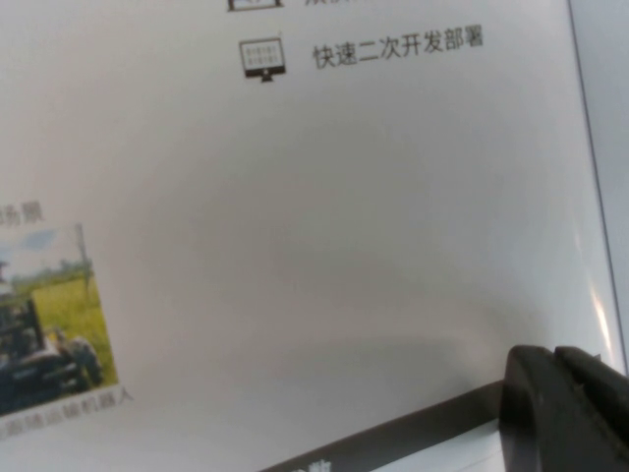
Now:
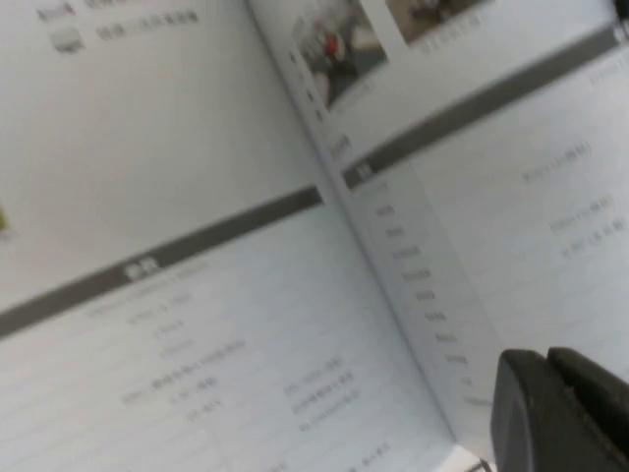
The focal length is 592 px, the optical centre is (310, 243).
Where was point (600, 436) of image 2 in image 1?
on the gripper
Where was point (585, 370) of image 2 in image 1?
on the gripper
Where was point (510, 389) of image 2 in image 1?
on the gripper
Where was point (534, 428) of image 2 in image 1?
on the gripper
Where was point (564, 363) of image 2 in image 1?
on the gripper
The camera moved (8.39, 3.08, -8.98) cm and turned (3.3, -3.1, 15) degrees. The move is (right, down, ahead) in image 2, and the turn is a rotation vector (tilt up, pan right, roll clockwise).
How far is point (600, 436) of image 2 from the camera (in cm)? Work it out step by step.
Match in image 1: it moves with the camera, so can't triangulate
Depth by eye ≈ 8.1 cm
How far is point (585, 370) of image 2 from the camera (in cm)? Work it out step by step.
Match in image 1: it moves with the camera, so can't triangulate
Depth by eye ≈ 10.0 cm
